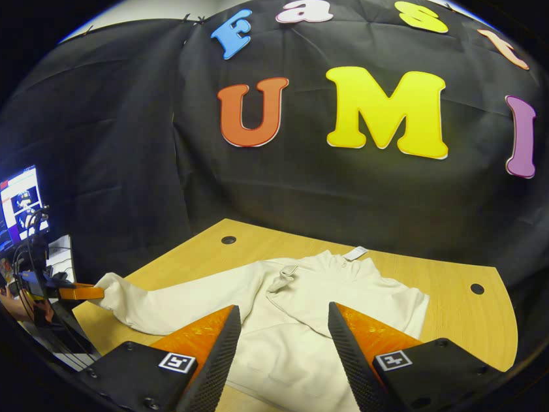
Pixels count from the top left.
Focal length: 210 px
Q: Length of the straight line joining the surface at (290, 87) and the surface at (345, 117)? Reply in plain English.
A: approx 218 mm
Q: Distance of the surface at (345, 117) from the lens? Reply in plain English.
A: The depth is 535 mm.
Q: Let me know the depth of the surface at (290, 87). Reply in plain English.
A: 583 mm, roughly.
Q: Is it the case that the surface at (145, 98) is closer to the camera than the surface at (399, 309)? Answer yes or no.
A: No.
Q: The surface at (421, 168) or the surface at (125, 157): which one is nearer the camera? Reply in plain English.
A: I'd say the surface at (421, 168).
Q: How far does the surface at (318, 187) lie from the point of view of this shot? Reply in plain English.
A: Around 653 mm.
